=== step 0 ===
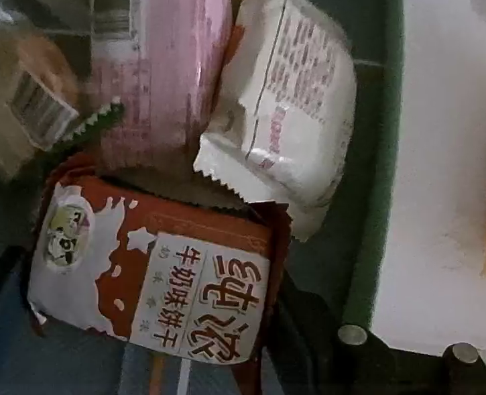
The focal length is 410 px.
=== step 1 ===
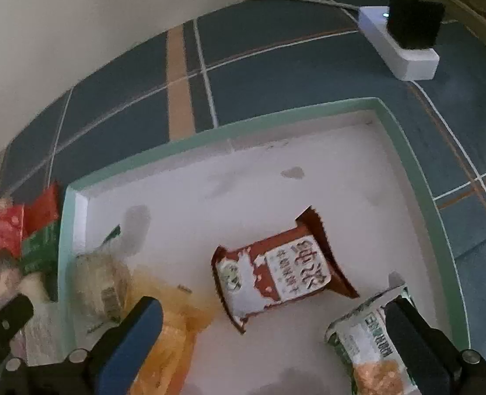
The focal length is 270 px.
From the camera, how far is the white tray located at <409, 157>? 15.5 cm
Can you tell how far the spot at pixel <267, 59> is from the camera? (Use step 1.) 26.2 cm
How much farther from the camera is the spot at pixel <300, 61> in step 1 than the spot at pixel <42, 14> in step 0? 9.3 cm
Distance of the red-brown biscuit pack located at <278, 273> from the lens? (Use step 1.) 14.7 cm
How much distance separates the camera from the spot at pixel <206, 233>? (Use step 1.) 19.5 cm
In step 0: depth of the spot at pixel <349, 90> 13.4 cm
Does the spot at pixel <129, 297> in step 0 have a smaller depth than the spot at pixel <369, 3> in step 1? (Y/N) Y
